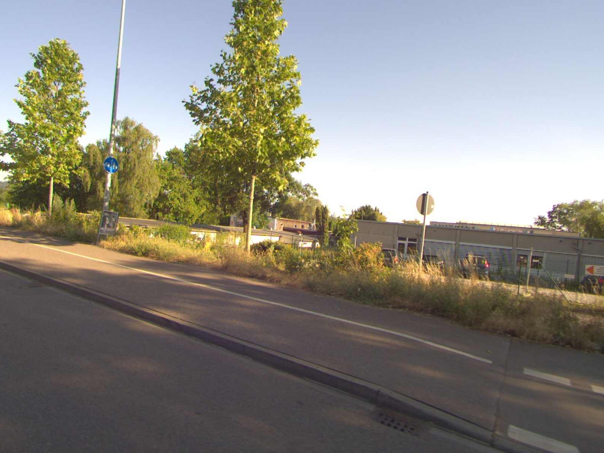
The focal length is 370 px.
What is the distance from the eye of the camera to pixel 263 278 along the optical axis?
30.8 ft

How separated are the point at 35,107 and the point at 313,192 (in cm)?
3054

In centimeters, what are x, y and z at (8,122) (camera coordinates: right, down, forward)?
(-1367, -468, 1694)

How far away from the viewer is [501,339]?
20.7 ft

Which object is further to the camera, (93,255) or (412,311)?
(93,255)

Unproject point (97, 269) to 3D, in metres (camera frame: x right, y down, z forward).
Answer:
(-4.79, 0.97, 8.52)

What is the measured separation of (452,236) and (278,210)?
19.5 meters

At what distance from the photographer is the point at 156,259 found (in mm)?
11122

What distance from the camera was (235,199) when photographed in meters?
43.8

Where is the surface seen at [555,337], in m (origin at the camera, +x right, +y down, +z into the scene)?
(4.38, 1.85, 6.58)

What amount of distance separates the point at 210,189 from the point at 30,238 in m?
30.1

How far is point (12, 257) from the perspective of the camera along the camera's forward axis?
9.16 meters

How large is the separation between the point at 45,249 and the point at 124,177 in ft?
160

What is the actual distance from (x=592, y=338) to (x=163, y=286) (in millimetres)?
7818

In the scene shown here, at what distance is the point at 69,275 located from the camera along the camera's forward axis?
7686mm

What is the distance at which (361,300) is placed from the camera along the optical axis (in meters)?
7.75

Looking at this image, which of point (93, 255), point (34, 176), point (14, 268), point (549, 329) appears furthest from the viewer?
point (34, 176)

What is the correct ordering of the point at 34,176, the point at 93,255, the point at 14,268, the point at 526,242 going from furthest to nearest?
1. the point at 526,242
2. the point at 34,176
3. the point at 93,255
4. the point at 14,268

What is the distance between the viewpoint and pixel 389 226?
1576 inches

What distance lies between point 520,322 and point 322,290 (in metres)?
3.76

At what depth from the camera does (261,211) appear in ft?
147

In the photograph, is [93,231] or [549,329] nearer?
[549,329]

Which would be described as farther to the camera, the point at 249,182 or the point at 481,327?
the point at 249,182
